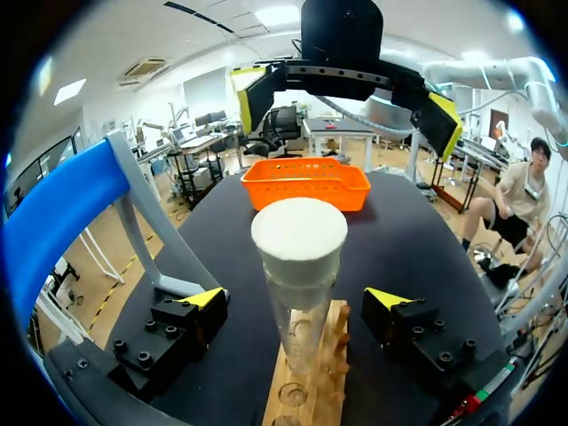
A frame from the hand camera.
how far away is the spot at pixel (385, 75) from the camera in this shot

About 10.1 cm from the camera.

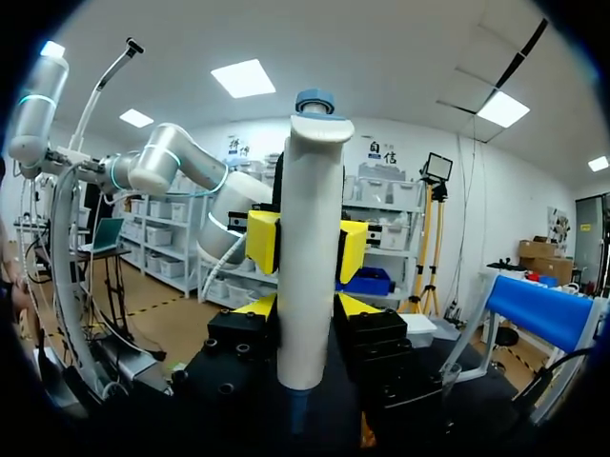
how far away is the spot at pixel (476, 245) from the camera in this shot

About 198.9 cm from the camera.

